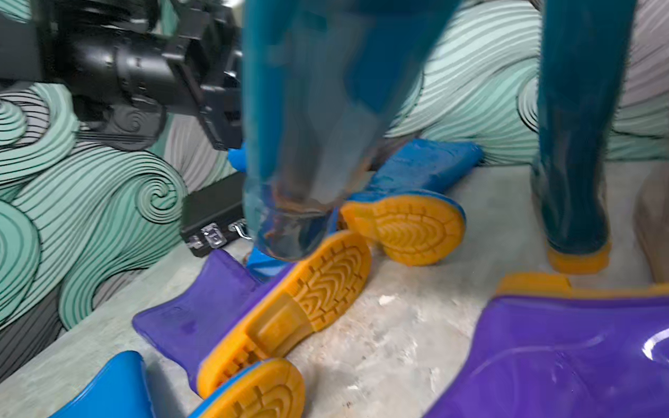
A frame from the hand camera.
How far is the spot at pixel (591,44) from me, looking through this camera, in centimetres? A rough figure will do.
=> 24 cm.
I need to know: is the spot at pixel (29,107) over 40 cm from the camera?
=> Yes.
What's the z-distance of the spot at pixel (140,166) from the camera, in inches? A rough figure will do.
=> 32 in.
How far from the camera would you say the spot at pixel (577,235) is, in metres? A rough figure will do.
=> 0.32 m.
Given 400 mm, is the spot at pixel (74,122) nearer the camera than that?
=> No.
